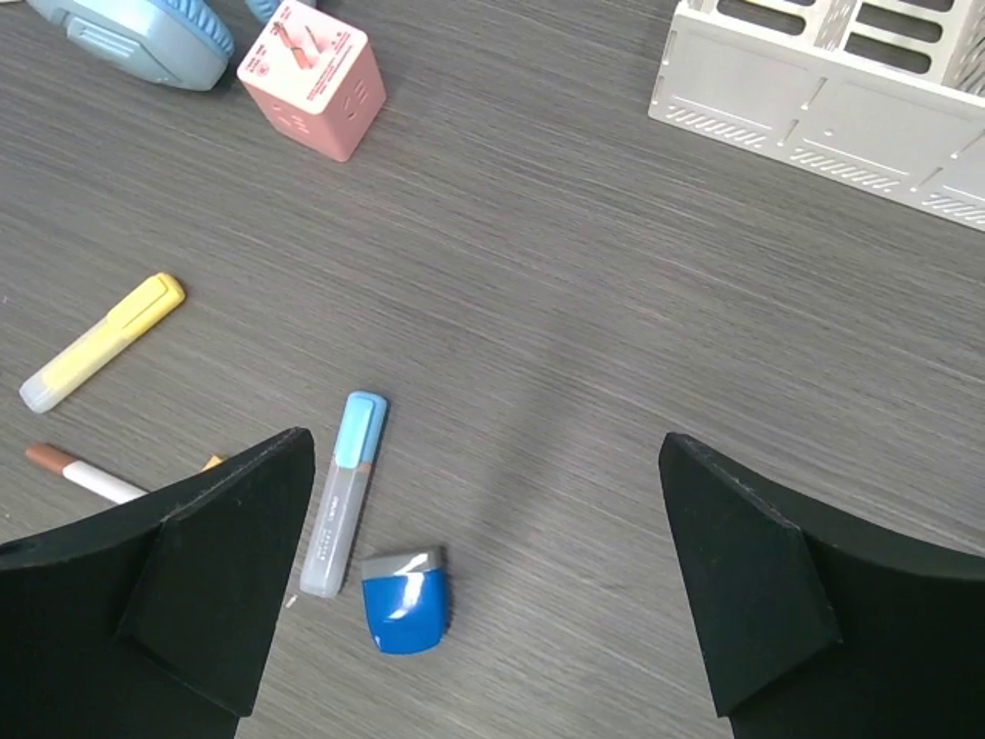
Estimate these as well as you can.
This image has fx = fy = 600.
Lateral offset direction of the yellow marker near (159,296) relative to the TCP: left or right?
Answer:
Left.
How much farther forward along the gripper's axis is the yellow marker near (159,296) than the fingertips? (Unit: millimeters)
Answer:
The yellow marker near (159,296): 194 mm.
